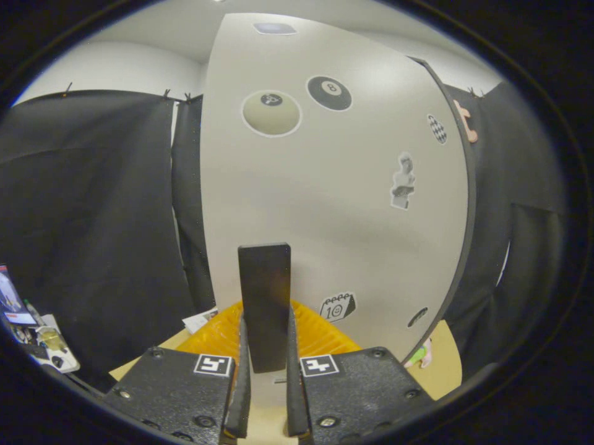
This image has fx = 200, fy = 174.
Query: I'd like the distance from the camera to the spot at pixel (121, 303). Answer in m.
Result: 0.675
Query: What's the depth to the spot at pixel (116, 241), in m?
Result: 0.710
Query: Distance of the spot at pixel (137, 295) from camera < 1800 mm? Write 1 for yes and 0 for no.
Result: 1
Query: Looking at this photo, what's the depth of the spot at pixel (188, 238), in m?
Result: 1.123
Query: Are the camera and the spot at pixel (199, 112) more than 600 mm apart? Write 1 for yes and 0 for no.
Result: 1
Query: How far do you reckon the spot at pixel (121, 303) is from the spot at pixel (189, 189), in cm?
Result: 86.1
